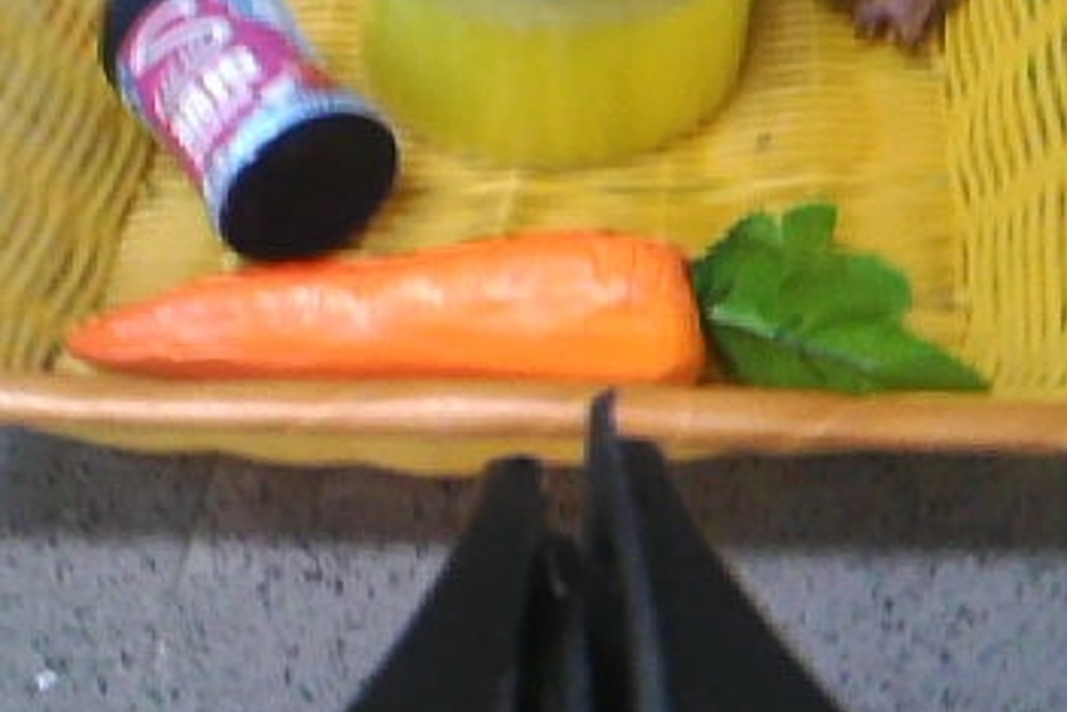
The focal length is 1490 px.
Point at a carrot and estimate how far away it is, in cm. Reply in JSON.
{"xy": [530, 305], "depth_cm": 31.3}
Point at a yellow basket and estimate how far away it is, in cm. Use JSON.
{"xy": [1029, 168], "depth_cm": 35.5}
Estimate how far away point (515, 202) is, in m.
0.385
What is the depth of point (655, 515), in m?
0.099
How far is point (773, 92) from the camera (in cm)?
41.2
